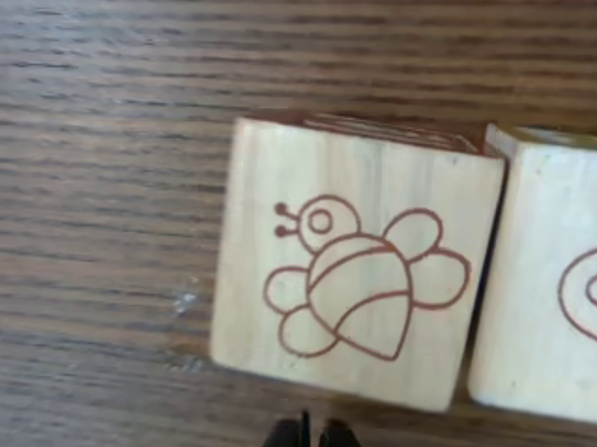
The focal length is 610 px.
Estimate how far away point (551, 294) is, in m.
0.066
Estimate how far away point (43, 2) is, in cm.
9.8
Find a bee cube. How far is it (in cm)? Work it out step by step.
Location: (356, 264)
Opposite edges: (222, 231), (479, 279)
Span in pixels = √((479 - 222)² + (279 - 231)²) = 261 px
True span ≈ 3.0 cm
Distance from the camera = focal length · true span / span in pixels = 610 · 3.0 / 261 = 7.0 cm
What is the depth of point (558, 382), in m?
0.068
